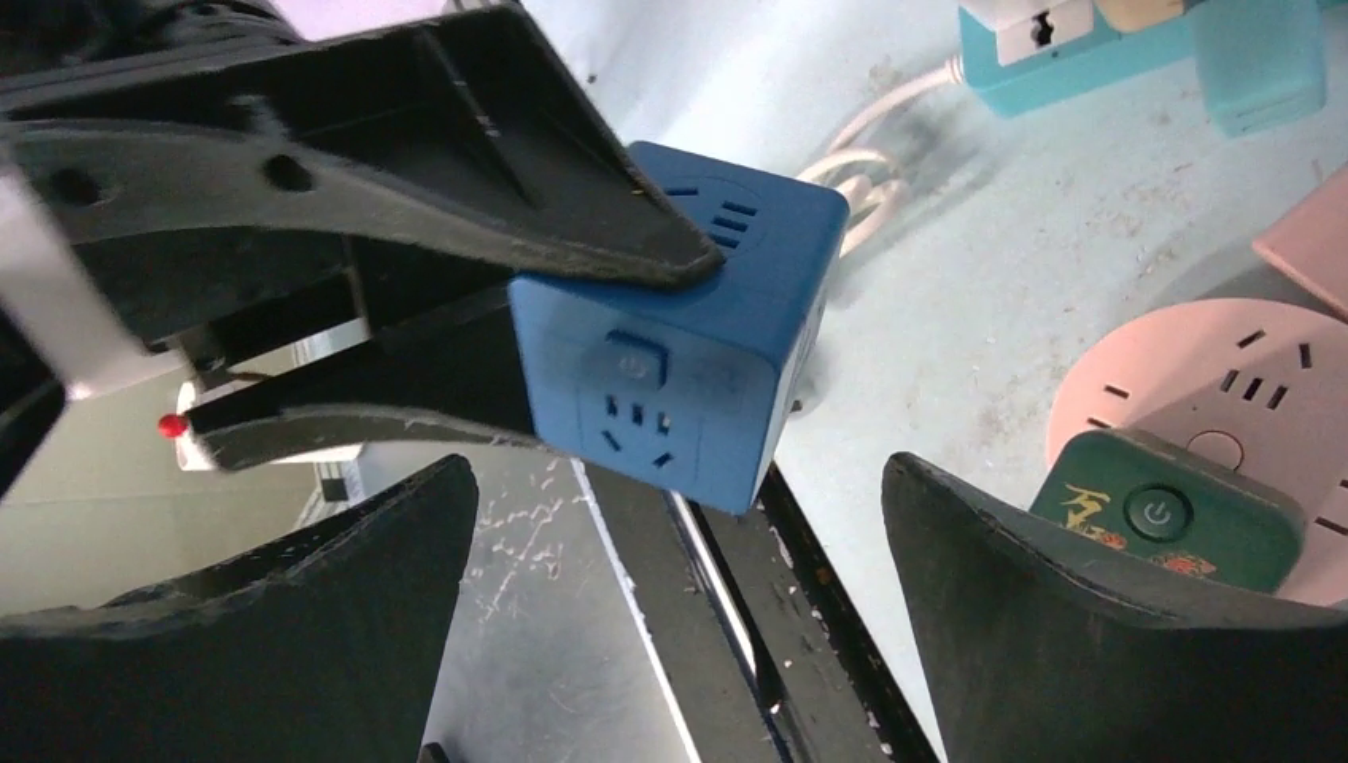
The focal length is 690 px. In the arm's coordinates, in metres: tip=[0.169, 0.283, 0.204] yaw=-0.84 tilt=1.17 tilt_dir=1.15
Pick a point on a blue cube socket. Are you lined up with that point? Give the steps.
Blue cube socket: pixel (662, 372)
Spot straight below the gripper: (693, 464)
Offset right in the image ≈ 0.009 m (as if seen from straight overhead; perspective puts the point's pixel left of the landing spot)
Offset up in the image ≈ 0.019 m
Image right, in the arm's axes = (cos(yaw), sin(yaw)) = (cos(-0.84), sin(-0.84)) = (0.667, -0.745)
Image up, in the arm's axes = (-sin(yaw), cos(yaw)) = (0.745, 0.667)
Move = offset right * image right + offset up * image up = 0.009 * (0.667, -0.745) + 0.019 * (0.745, 0.667) = (0.020, 0.006) m
Target = tip + move = (0.169, 0.283) + (0.020, 0.006) = (0.189, 0.289) m
Length of the move = sqrt(0.020^2 + 0.006^2) = 0.021 m
Lined up (within 0.02 m)? 0.021 >= 0.02, so no
